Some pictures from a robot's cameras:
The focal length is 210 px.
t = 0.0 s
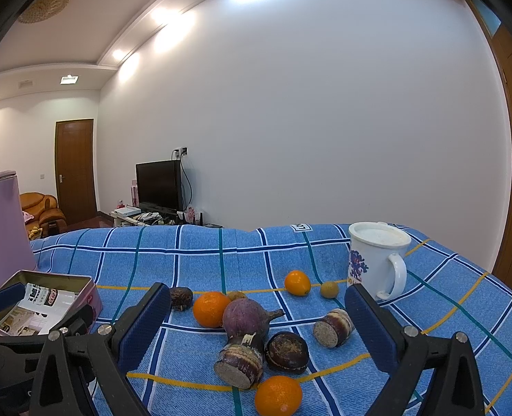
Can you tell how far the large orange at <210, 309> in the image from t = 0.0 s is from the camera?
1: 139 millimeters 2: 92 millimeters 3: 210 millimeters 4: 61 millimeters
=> 3
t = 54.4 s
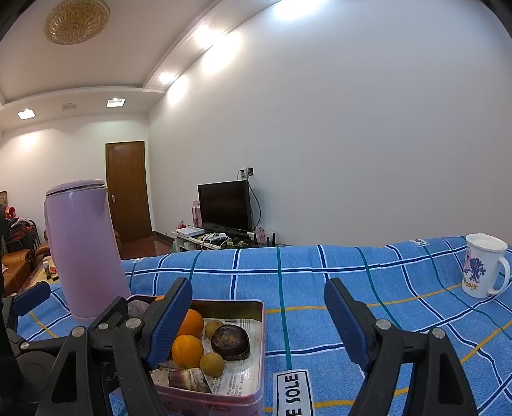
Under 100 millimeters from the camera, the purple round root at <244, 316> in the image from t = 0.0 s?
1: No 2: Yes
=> 1
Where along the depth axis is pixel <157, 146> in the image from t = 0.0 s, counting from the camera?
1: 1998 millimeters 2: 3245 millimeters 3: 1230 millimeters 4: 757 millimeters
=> 1
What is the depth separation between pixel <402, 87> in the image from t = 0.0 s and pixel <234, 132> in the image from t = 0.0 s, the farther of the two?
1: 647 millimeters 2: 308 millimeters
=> 1
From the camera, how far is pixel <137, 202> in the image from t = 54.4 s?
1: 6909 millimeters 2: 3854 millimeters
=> 2
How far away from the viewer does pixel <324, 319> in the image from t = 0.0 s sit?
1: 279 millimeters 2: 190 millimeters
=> 2
